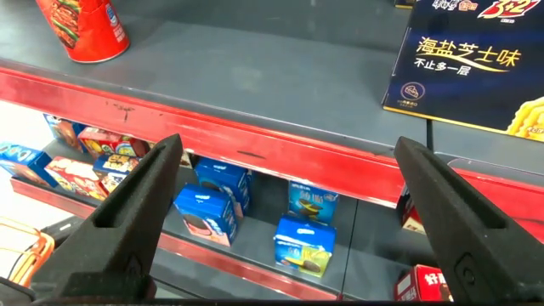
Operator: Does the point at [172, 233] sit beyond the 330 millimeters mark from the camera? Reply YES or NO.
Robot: YES.
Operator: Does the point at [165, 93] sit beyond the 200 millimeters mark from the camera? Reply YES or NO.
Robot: YES.
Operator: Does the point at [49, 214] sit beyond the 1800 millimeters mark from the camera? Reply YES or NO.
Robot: NO.
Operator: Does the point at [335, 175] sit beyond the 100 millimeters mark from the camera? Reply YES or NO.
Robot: YES.
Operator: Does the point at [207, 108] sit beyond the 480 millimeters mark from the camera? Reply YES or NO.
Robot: NO.
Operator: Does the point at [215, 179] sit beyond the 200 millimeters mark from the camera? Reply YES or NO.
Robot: YES.
